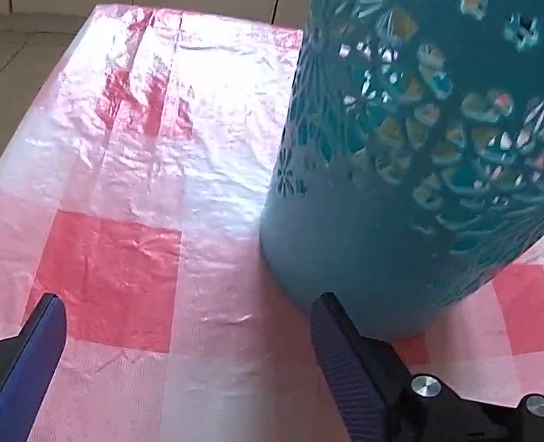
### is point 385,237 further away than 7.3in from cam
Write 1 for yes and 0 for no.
0

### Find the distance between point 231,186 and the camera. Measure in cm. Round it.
around 20cm

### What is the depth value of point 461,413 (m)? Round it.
around 0.07m

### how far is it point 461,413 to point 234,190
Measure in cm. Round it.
around 15cm

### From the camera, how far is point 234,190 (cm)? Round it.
around 20cm

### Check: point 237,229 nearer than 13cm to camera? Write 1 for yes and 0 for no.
0

